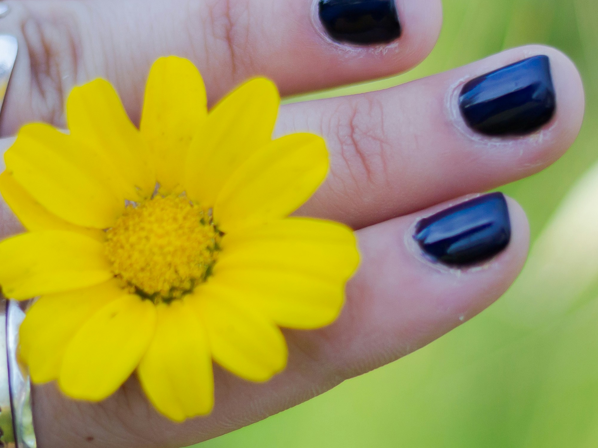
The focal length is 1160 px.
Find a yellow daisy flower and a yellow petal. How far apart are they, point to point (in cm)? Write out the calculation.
Yellow daisy flower: at (166, 240), depth ≈ 11.9 cm
Yellow petal: at (284, 295), depth ≈ 11.1 cm
Difference across the image ≈ 1.4 cm
Depth difference = 11.9 - 11.1 = 0.8 cm
Straight-line distance = √(difference across the image² + depth difference²) = √(1.4² + 0.8²) = 1.6 cm
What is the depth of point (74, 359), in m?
0.109
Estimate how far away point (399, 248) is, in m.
0.126
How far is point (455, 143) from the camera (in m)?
0.131
